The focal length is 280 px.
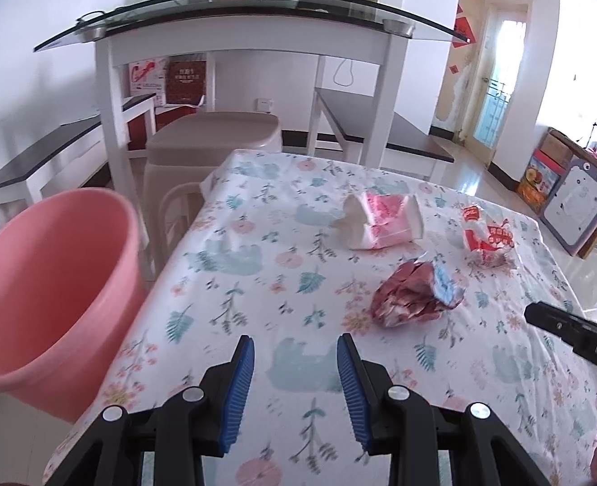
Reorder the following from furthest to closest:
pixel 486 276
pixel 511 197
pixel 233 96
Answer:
1. pixel 511 197
2. pixel 233 96
3. pixel 486 276

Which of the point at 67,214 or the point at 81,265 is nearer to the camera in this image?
the point at 67,214

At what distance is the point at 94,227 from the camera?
0.786ft

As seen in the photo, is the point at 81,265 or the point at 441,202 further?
the point at 441,202

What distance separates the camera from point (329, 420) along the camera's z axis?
0.442 ft

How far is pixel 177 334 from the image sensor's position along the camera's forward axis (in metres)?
0.17

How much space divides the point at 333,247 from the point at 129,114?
45.28 inches

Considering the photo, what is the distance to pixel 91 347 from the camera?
0.425 feet

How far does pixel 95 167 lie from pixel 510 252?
5.429ft

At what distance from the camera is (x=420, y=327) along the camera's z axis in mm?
195

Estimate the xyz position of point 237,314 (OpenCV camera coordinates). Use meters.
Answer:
(-0.043, 0.049, 0.187)

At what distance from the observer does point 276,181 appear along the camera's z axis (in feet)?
1.11

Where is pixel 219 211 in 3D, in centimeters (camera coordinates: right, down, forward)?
(-7.8, -3.3, 26.8)

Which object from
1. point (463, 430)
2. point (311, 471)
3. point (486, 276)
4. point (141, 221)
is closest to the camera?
point (463, 430)

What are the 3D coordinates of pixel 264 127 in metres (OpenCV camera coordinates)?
(-0.072, -0.248, 0.557)

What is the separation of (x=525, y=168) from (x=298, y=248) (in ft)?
8.50

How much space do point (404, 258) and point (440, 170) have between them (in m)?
0.56

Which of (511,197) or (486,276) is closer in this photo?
(486,276)

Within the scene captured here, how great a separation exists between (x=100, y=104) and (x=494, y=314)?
76.2 cm

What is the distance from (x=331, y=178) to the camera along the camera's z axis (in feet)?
1.17

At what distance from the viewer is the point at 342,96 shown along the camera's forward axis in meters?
1.13

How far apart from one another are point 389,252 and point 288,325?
0.427ft

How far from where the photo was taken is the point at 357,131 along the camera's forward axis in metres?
0.66
